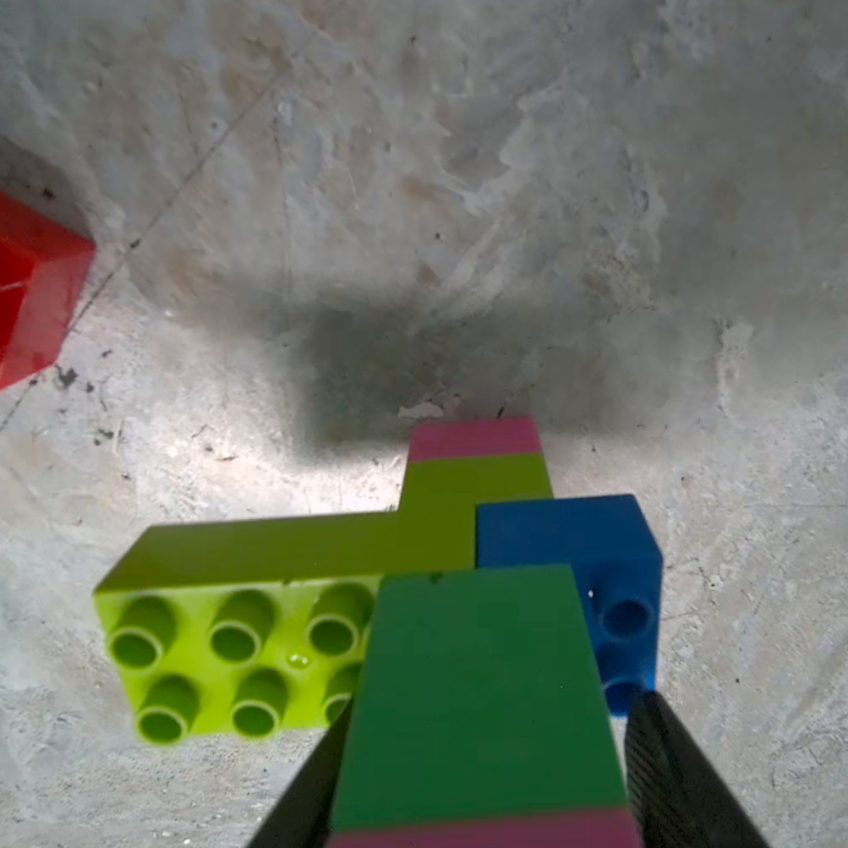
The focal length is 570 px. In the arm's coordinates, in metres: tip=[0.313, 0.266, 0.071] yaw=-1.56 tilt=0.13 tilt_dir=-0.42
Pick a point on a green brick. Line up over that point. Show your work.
Green brick: pixel (484, 687)
Where the gripper would land: (482, 509)
Offset right in the image ≈ -0.003 m
Offset up in the image ≈ 0.025 m, after correcting for the viewing angle (in raw pixels, the point is below the landing spot)
Image right, in the arm's axes = (cos(yaw), sin(yaw)) = (cos(-1.56), sin(-1.56)) = (0.011, -1.000)
Image up, in the arm's axes = (-sin(yaw), cos(yaw)) = (1.000, 0.011)
Move = offset right * image right + offset up * image up = -0.003 * (0.011, -1.000) + 0.025 * (1.000, 0.011) = (0.025, 0.003) m
New position = tip + move = (0.313, 0.266) + (0.025, 0.003) = (0.338, 0.269) m
Length of the move = sqrt(0.025^2 + 0.003^2) = 0.025 m
Lined up before the move (within 0.02 m)? 0.025 >= 0.02, so no
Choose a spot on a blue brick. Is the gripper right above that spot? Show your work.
Blue brick: pixel (577, 539)
Where the gripper would land: (482, 509)
Offset right in the image ≈ 0.015 m
Offset up in the image ≈ 0.024 m, after correcting for the viewing angle (in raw pixels, the point is below the landing spot)
Image right, in the arm's axes = (cos(yaw), sin(yaw)) = (cos(-1.56), sin(-1.56)) = (0.011, -1.000)
Image up, in the arm's axes = (-sin(yaw), cos(yaw)) = (1.000, 0.011)
Move = offset right * image right + offset up * image up = 0.015 * (0.011, -1.000) + 0.024 * (1.000, 0.011) = (0.024, -0.015) m
New position = tip + move = (0.313, 0.266) + (0.024, -0.015) = (0.337, 0.251) m
Length of the move = sqrt(0.024^2 + (-0.015)^2) = 0.028 m
Lined up (within 0.02 m)? 0.028 >= 0.02, so no
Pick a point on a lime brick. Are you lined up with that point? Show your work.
Lime brick: pixel (235, 654)
Where the gripper would land: (482, 509)
Offset right in the image ≈ -0.045 m
Offset up in the image ≈ 0.008 m, after correcting for the viewing angle (in raw pixels, the point is below the landing spot)
Image right, in the arm's axes = (cos(yaw), sin(yaw)) = (cos(-1.56), sin(-1.56)) = (0.011, -1.000)
Image up, in the arm's axes = (-sin(yaw), cos(yaw)) = (1.000, 0.011)
Move = offset right * image right + offset up * image up = -0.045 * (0.011, -1.000) + 0.008 * (1.000, 0.011) = (0.008, 0.045) m
New position = tip + move = (0.313, 0.266) + (0.008, 0.045) = (0.321, 0.311) m
Length of the move = sqrt(0.008^2 + 0.045^2) = 0.046 m
Lined up (within 0.02 m)? 0.046 >= 0.02, so no
